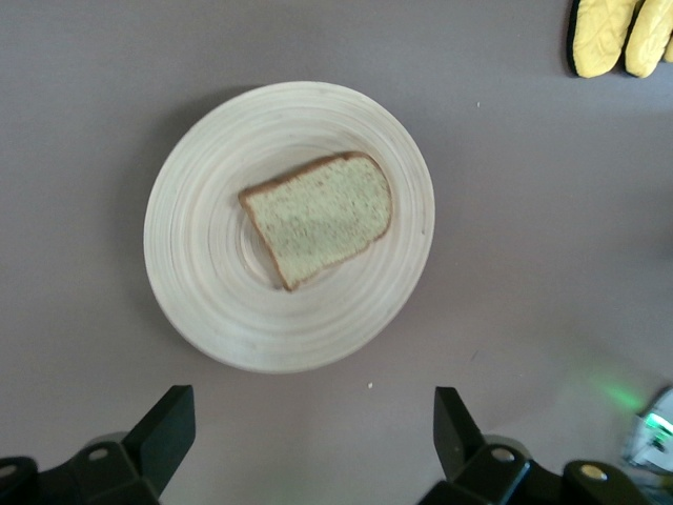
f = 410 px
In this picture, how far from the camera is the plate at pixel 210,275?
0.411 meters.

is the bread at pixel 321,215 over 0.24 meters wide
No.

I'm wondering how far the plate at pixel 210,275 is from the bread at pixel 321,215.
0.127 meters.

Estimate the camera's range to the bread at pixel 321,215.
0.420 meters.

